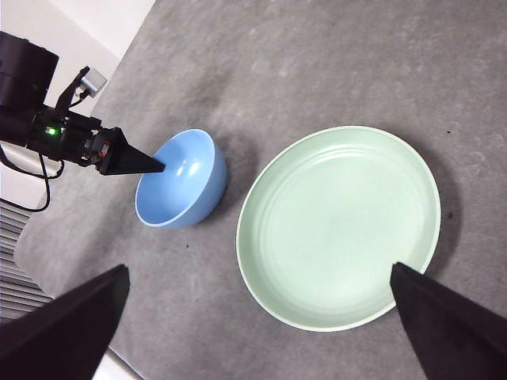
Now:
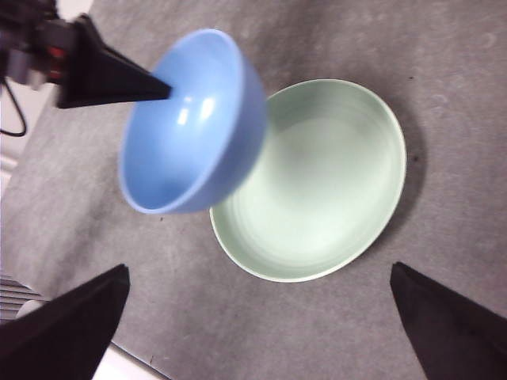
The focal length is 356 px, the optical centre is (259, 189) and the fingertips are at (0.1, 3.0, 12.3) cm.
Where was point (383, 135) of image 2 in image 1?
[417, 186]
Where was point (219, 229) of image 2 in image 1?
[243, 264]
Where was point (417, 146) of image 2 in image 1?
[452, 203]
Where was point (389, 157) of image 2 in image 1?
[422, 209]
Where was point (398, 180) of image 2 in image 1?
[431, 236]
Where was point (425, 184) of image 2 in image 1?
[459, 244]
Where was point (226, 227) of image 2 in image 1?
[252, 263]
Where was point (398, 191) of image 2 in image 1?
[431, 249]
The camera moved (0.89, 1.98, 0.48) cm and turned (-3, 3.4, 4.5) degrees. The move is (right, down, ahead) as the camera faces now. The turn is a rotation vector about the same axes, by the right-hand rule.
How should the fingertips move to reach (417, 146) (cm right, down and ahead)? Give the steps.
Same point in image 1: (452, 203)
Lens distortion: small
Without the rotation = (452, 203) rotated by (3, -3.4, -4.5) degrees = (425, 170)
Shift in y = 170 - 146 = 24 px
Pixels from centre = 170 - 189 = -19 px
Depth = (focal length · move down - pixels from centre · move ahead) / shift = (356 · 1.98 - (-19) · 0.48) / 24 = (704.88 - (-9.12)) / 24 = 714 / 24 = 29.8 cm
Right of the camera ≈ 13.1 cm
Down from the camera ≈ -3.5 cm
Offset = (right, down, depth) - fingertips = (13.1, -3.5, 29.8) - (0.1, 3.0, 12.3) = (13.0, -6.5, 17.5) cm
If I closed now, would that point be between the fingertips? no
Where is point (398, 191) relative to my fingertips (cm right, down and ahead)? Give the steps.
Same point in image 1: (431, 249)
Lens distortion: small
Without the rotation = (431, 249) rotated by (3, -3.4, -4.5) degrees = (408, 216)
Shift in y = 216 - 191 = 25 px
Pixels from centre = 216 - 189 = 27 px
Depth = (focal length · move down - pixels from centre · move ahead) / shift = (356 · 1.98 - 27 · 0.48) / 25 = (704.88 - 12.96) / 25 = 691.92 / 25 = 27.7 cm
Right of the camera = (x - centre x) · depth / focal length = (398 - 259) · 27.7 / 356 = 10.8 cm
Down from the camera = (y - centre y) · depth / focal length = (191 - 189) · 27.7 / 356 = 0.2 cm
Offset = (right, down, depth) - fingertips = (10.8, 0.2, 27.7) - (0.1, 3.0, 12.3) = (10.7, -2.8, 15.4) cm
If I closed now, would that point be between the fingertips? no
